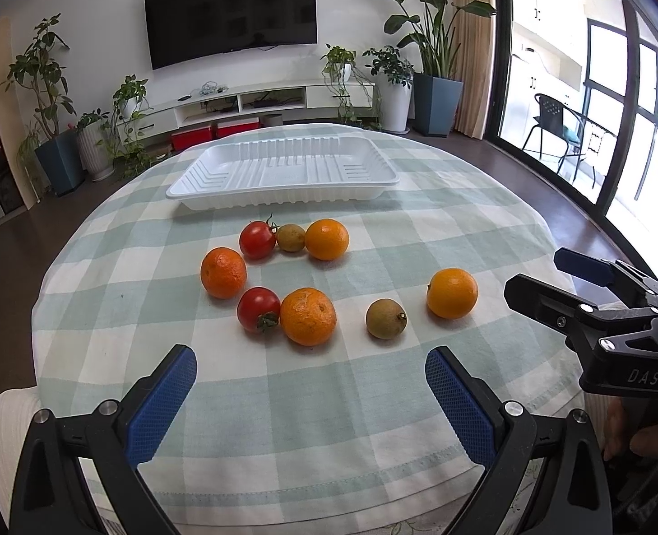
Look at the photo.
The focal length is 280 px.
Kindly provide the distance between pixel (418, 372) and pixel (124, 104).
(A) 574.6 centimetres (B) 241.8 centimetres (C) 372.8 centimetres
(B)
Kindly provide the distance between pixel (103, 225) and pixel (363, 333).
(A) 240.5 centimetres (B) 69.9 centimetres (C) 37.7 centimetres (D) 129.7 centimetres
(C)
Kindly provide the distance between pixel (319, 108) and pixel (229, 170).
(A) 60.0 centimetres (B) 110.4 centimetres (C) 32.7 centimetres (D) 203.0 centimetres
(D)
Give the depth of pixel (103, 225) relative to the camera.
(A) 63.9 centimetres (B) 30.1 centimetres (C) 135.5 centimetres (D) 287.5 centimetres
(B)
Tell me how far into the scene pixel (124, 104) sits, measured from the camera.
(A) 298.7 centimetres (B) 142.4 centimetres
(B)
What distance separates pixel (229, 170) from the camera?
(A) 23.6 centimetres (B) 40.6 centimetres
(B)
